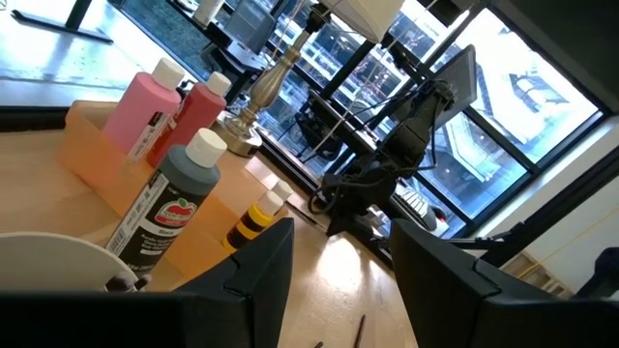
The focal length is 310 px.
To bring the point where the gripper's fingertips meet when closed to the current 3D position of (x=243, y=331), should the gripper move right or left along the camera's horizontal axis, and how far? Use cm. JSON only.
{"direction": "left", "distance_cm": 2.2}

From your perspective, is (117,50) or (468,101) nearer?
(468,101)

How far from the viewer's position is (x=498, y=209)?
342.6 centimetres

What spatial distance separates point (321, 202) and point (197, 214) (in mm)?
407

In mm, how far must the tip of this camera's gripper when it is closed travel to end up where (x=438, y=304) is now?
43

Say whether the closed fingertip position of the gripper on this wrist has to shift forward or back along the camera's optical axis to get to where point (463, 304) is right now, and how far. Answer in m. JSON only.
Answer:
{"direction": "back", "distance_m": 0.047}

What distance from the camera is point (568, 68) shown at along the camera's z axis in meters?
3.015

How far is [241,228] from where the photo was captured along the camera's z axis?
1.361 ft

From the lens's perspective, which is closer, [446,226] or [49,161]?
[49,161]

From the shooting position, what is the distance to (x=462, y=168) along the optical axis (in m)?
3.487

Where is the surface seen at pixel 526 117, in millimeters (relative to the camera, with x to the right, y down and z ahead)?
(2239, -627, 3242)

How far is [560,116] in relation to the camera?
124.49 inches

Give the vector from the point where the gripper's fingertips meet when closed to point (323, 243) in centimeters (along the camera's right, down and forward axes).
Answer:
(1.3, 11.7, 54.1)

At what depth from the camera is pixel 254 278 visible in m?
0.064

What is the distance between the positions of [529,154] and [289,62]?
11.587 ft

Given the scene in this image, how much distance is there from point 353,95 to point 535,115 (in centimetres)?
189.5

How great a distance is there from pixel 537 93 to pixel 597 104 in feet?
1.768

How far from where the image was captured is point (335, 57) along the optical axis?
11.233 ft

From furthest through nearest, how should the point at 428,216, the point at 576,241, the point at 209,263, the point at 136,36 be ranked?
1. the point at 136,36
2. the point at 576,241
3. the point at 428,216
4. the point at 209,263

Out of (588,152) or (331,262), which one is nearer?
(331,262)

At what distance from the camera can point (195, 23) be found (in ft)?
6.336

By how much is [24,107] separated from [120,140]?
114 mm

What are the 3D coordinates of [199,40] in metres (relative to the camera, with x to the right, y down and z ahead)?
(-1.235, -1.506, 3.412)

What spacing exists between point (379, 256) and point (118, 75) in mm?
2627

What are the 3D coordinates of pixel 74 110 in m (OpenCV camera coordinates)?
(-0.252, -0.071, 0.329)

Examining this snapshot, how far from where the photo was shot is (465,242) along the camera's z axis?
0.759m

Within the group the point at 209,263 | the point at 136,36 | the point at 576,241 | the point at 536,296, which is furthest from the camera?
the point at 136,36
